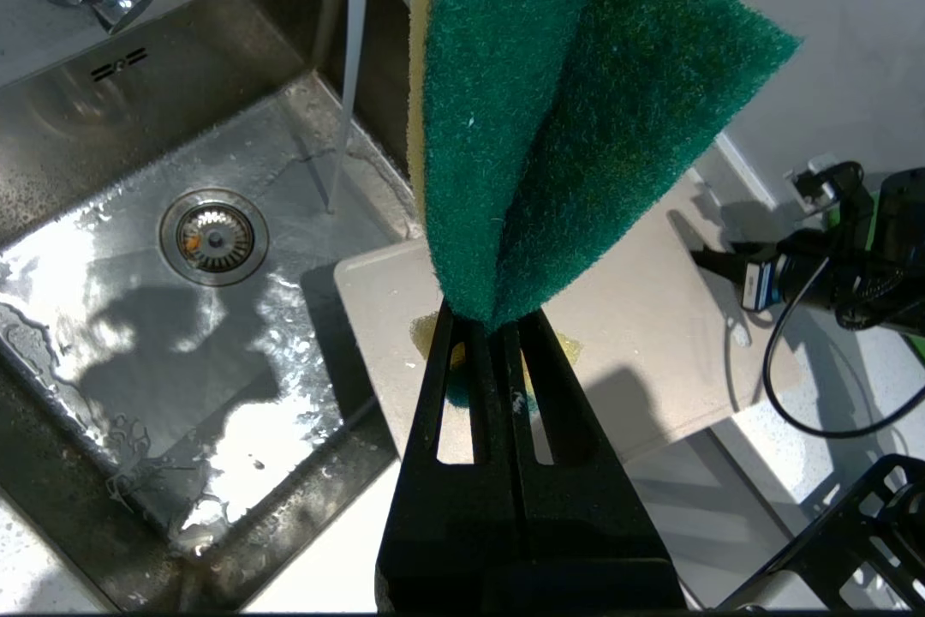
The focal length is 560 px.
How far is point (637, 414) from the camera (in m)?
0.456
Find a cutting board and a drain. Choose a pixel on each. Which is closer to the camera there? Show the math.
Cutting board: at (669, 361), depth ≈ 48.0 cm
Drain: at (212, 224), depth ≈ 62.9 cm
Comparison: 48.0 < 62.9
Closer: cutting board
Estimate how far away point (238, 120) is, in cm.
65.9
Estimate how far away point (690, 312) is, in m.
0.501
